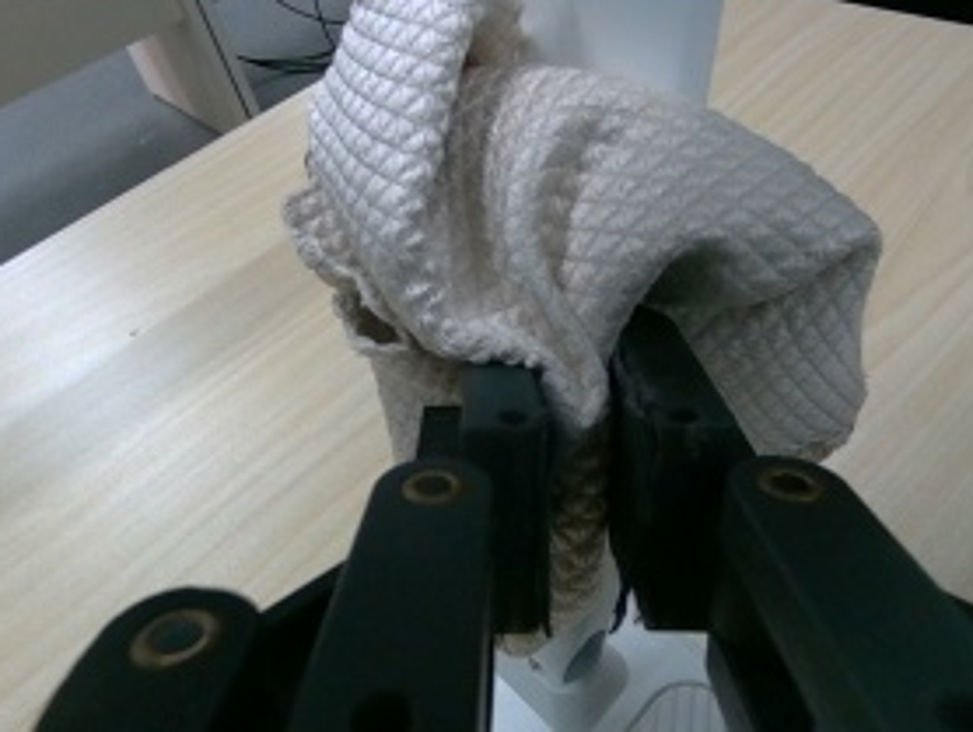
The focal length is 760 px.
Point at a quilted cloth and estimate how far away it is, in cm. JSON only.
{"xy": [533, 197], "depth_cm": 9.0}
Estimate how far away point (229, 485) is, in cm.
26.2
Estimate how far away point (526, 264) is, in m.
0.090
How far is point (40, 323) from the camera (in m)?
0.345
